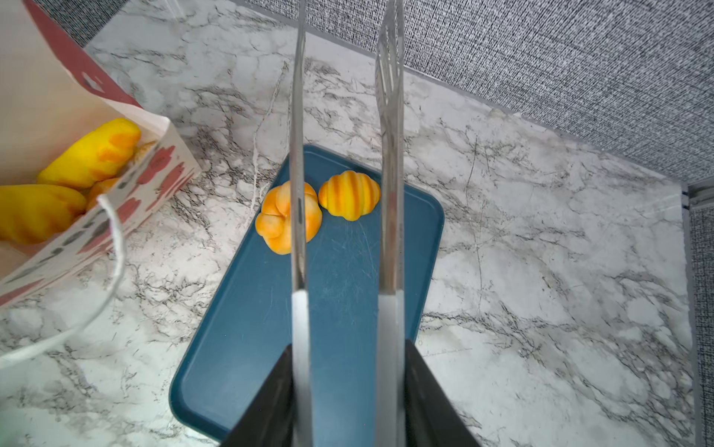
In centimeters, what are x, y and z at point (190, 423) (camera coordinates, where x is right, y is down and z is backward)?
(-18.4, 22.6, -29.3)

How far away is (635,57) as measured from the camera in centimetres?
38.0

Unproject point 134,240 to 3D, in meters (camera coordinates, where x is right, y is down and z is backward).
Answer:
(-0.305, 0.031, -0.357)

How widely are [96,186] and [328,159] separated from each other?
0.291m

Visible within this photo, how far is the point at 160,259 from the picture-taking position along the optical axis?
35.4 cm

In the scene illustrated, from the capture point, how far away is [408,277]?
37.2 cm

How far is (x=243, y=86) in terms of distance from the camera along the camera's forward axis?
45.2 cm

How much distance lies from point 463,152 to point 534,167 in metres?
0.135

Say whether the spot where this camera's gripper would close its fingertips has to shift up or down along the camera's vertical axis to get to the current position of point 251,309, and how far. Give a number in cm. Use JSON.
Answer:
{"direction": "down", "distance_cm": 6.6}

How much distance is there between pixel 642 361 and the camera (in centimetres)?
37.1

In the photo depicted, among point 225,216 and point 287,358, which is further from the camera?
point 225,216

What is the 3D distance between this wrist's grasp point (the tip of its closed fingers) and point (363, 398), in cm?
28.3

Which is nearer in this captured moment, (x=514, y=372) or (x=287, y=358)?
(x=287, y=358)

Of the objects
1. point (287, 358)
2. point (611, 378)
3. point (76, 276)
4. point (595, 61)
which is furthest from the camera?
point (595, 61)

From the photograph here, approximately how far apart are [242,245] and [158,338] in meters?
0.149

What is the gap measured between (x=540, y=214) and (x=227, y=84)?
1.935ft

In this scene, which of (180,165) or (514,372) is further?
(514,372)

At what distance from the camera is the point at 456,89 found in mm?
495

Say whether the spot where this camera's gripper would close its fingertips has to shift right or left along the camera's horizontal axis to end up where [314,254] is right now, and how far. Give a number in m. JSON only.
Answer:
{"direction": "left", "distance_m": 0.050}

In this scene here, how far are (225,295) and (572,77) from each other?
2.142ft

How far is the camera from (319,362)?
0.329 metres

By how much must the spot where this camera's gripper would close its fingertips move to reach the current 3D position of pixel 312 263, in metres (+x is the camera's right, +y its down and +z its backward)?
(-0.053, 0.012, -0.270)

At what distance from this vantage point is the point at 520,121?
1.580ft

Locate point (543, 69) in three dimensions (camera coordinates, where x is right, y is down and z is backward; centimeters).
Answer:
(34.4, -24.2, -43.8)

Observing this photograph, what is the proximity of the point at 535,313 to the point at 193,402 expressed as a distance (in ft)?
1.593

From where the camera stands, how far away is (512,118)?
1.582 ft

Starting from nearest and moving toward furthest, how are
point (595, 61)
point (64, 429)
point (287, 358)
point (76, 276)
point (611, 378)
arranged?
point (287, 358)
point (64, 429)
point (76, 276)
point (611, 378)
point (595, 61)
